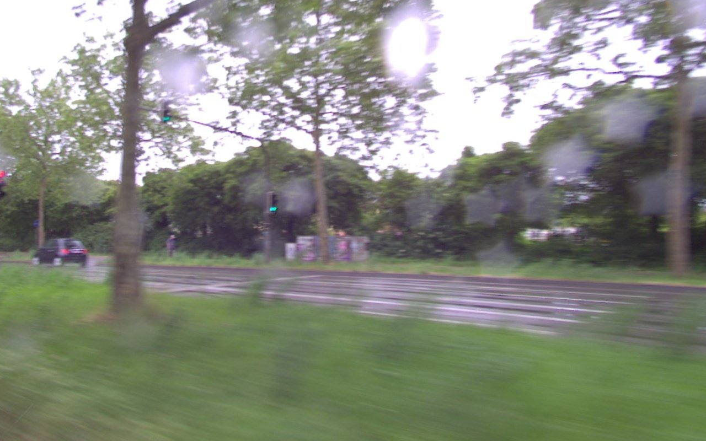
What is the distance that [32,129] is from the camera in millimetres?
33094

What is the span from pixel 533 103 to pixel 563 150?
6.40ft

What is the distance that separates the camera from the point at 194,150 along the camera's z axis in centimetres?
2971

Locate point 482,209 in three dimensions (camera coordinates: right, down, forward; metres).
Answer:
(5.51, -0.48, 24.89)

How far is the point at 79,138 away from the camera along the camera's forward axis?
31.0 m

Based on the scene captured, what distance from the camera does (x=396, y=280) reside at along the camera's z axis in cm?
1891

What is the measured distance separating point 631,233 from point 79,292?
972 inches

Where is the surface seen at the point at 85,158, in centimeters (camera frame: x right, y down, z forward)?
(-1539, -350, 3002)

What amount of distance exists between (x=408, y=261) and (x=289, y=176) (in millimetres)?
7657

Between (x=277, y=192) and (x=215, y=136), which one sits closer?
(x=215, y=136)

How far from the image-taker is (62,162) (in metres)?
32.6

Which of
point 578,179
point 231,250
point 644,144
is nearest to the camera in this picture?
point 644,144

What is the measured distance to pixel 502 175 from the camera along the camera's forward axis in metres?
24.9

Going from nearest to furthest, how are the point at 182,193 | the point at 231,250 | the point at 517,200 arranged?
1. the point at 517,200
2. the point at 182,193
3. the point at 231,250

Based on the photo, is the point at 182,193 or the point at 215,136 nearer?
the point at 215,136

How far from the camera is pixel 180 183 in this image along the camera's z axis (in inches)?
1257

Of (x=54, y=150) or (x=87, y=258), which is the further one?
(x=54, y=150)

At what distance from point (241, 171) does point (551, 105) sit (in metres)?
17.2

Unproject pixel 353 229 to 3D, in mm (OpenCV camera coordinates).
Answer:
(-8, 459, 30656)

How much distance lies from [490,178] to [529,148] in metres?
2.06

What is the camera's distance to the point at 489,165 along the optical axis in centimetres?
2482

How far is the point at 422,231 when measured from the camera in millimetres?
26913

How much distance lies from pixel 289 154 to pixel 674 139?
46.6ft
